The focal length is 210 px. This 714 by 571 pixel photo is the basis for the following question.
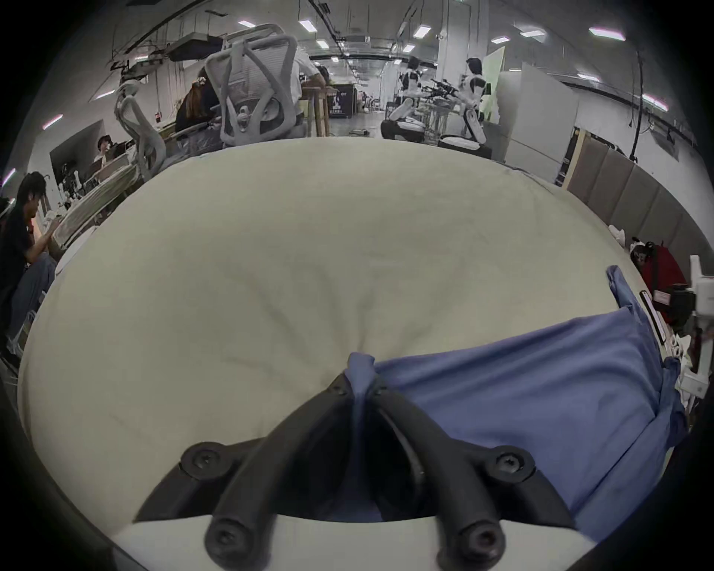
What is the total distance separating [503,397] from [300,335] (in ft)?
0.464

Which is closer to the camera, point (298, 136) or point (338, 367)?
point (338, 367)

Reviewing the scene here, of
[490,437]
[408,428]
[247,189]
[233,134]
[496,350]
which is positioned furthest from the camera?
[233,134]

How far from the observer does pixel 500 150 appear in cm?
214.6

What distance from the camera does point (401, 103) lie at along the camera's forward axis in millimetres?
2478

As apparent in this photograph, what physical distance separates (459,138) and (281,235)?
2968mm

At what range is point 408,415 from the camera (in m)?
0.070

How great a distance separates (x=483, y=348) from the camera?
4.71 inches

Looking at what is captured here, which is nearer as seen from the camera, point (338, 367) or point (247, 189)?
point (338, 367)

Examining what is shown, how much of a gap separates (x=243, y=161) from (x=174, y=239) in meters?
0.362

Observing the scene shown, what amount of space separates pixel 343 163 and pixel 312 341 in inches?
15.47

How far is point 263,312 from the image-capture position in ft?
0.477

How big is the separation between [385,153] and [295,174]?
0.263 m

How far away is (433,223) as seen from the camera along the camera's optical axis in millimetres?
239

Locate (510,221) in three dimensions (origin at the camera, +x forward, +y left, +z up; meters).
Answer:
(0.273, -0.244, 0.104)

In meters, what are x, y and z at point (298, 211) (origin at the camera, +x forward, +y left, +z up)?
(0.246, 0.074, 0.092)

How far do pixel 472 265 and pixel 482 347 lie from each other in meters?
0.099

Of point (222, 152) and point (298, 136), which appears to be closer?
point (222, 152)

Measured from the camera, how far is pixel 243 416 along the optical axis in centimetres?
9.5

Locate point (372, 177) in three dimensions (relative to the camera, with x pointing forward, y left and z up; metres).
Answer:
(0.340, -0.025, 0.191)

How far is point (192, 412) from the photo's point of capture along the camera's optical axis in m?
0.090

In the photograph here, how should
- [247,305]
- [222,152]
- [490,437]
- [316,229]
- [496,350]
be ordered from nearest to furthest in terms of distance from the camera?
[490,437]
[496,350]
[247,305]
[316,229]
[222,152]

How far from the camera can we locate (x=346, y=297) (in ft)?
0.519
